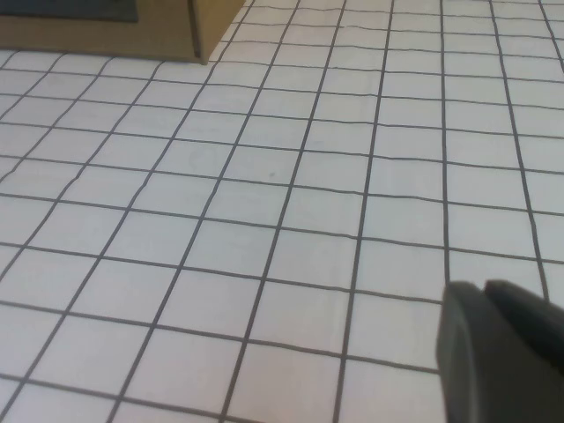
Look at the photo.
please estimate depth for the surface at (545, 197)
Report lengths in millimeters. Answer in JSON. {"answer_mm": 322}
Please give distance of the surface at (545, 197) from the surface at (262, 374). Report lengths in millimeters. Answer in JSON. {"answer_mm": 203}
i need the depth for the surface at (262, 374)
Report lengths in millimeters. Answer in JSON. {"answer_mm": 246}
At what distance from the camera does the surface at (419, 199) appear (millimeters)? Answer in JSON. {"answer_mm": 326}
Estimate the distance from the camera to the surface at (445, 39). Report lengths in millimeters. Answer in JSON. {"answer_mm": 477}
How much distance separates the camera from the surface at (457, 77) (millimeters)? Answer in JSON. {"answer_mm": 428}
Estimate how far the surface at (145, 64) lies from the surface at (445, 39) in the physical scene. Report lengths in millimeters. Answer in JSON. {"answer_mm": 266}
Camera distance of the surface at (161, 411) (millimeters)? Answer in JSON. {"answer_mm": 236}
